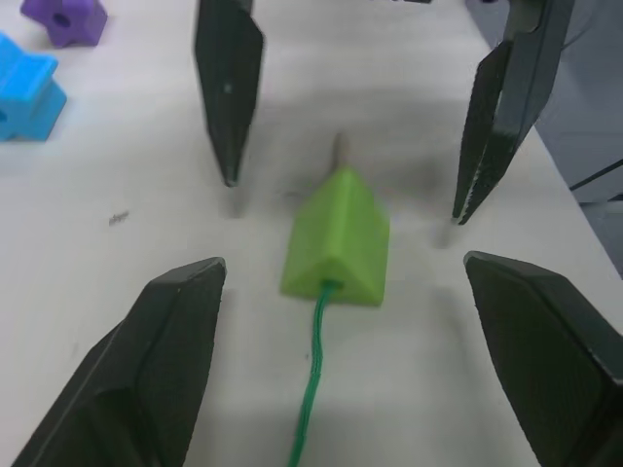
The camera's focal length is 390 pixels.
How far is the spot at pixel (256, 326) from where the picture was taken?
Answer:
117 millimeters
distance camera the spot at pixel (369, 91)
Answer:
176 millimeters
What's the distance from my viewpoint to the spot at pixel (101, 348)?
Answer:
64 millimeters
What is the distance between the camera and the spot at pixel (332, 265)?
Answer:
102 millimeters
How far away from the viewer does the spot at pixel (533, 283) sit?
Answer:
73 millimeters
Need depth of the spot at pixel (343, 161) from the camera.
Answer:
152 millimeters
